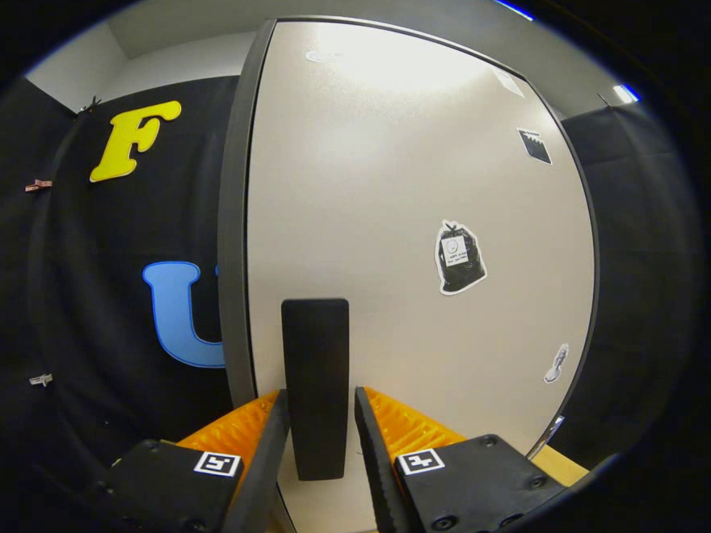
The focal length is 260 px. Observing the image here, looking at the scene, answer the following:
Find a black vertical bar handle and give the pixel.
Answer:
(316, 356)

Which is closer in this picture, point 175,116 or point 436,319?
point 436,319

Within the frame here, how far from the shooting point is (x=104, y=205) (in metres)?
0.45

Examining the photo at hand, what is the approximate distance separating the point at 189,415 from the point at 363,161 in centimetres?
76.6

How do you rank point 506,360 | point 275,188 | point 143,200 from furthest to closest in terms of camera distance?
point 143,200 → point 506,360 → point 275,188

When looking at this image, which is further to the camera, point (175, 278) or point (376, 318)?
point (175, 278)

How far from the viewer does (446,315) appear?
16.9cm

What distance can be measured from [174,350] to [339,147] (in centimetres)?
63.0

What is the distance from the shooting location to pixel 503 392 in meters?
0.18

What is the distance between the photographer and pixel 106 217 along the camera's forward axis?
44.8 cm

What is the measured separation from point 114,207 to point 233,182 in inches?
25.33

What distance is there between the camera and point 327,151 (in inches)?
6.13

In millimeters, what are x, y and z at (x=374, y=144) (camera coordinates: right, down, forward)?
(15, -96, 164)

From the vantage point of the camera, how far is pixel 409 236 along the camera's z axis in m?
0.17

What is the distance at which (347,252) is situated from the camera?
0.509 feet

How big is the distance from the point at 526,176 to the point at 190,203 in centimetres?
66.9

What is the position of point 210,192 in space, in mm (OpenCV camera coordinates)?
(-355, -219, 567)

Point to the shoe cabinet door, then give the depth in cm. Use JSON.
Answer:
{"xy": [413, 219], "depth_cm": 16.6}

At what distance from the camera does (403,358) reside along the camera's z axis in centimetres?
16.2
